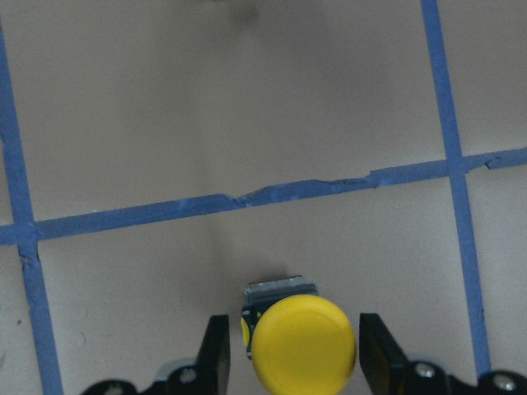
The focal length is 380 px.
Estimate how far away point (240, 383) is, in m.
0.209
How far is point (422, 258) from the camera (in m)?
0.218
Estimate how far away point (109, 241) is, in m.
0.201
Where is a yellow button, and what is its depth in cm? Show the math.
Pixel: (305, 346)
Edges: (252, 344), (355, 344)
Size in the image = 355 - 252 = 103 px
Actual size ~ 3.8 cm
Depth = focal length * actual size / size in the image = 380 * 3.8 / 103 = 14.0 cm
